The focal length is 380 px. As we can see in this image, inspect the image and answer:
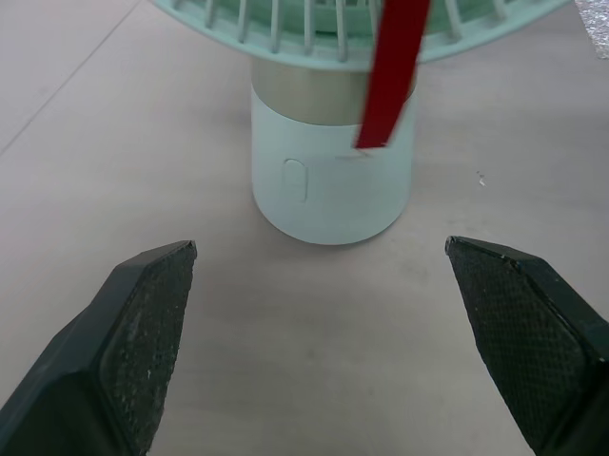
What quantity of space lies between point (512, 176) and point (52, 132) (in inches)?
10.76

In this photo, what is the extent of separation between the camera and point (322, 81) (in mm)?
118

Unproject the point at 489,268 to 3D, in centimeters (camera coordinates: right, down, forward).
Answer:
(4.0, 0.9, 8.2)

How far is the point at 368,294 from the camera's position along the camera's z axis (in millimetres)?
157

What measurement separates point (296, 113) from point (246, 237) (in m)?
0.069

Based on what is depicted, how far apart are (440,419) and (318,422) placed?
0.040 metres

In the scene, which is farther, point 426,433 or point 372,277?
point 372,277

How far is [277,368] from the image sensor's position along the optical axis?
0.138 metres

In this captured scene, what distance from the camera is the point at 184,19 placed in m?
0.093

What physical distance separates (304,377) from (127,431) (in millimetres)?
84

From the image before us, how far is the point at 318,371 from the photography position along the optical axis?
138mm

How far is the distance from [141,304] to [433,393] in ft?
0.315

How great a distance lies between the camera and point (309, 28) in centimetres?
9.2

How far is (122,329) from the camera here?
0.199ft

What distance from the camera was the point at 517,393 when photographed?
7.2 centimetres

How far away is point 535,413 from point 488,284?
0.026 metres

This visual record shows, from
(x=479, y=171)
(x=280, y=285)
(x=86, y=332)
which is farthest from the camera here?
(x=479, y=171)

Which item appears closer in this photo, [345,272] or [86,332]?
[86,332]

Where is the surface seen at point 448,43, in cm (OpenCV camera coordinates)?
(3.3, -4.3, 8.8)

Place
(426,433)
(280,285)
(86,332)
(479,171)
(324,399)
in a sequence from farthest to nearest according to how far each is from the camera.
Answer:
(479,171) → (280,285) → (324,399) → (426,433) → (86,332)

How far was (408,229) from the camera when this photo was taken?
17.7 centimetres

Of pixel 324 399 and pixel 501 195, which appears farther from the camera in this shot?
pixel 501 195

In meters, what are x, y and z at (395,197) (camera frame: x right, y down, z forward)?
(0.039, -0.013, 0.166)
